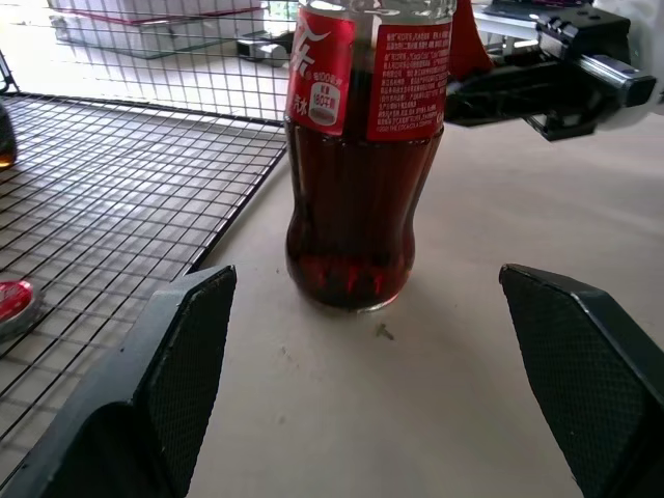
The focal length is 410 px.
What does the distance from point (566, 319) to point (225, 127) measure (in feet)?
0.976

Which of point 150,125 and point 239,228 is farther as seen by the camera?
point 150,125

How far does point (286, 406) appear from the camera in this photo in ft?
0.450

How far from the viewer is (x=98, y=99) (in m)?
0.366

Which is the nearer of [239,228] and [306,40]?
[306,40]

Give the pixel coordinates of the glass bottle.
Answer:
(363, 157)

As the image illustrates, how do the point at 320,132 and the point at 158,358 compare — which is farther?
the point at 320,132

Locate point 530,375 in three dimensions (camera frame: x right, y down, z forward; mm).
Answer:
(39, 25, 81)

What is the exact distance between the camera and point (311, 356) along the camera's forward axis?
0.155 metres

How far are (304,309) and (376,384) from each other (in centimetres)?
4.5

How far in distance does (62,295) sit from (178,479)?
0.134 metres

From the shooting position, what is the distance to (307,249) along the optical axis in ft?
0.568

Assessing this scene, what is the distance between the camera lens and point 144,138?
0.303 m

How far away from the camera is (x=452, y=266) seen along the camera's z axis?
199 millimetres

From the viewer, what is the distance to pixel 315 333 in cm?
16.4

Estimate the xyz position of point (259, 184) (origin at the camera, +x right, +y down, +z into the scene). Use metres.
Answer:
(-0.044, -0.039, 0.250)

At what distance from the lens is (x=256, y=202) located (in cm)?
23.5

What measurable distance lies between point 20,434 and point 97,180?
6.87 inches
